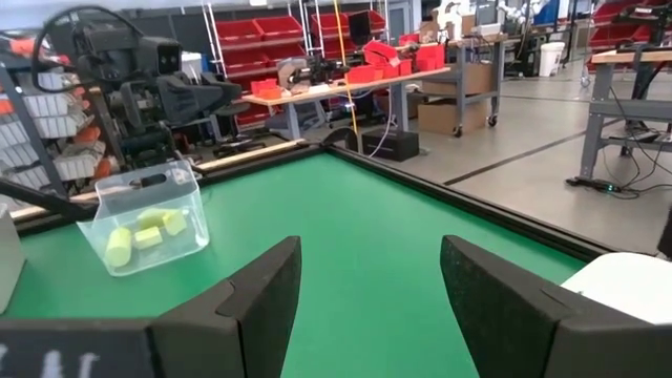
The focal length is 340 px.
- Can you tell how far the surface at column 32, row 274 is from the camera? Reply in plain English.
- It's about 44 cm away.
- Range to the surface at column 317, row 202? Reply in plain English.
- I'd say 55 cm.
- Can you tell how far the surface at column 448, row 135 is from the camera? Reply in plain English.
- The surface at column 448, row 135 sits about 361 cm away.
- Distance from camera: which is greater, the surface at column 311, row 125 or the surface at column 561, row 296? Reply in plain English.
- That would be the surface at column 311, row 125.
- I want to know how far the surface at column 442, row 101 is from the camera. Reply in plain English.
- Roughly 367 cm from the viewpoint.
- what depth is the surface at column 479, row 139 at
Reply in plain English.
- 337 cm, roughly.
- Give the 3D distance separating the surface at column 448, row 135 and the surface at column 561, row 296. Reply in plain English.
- About 377 cm.
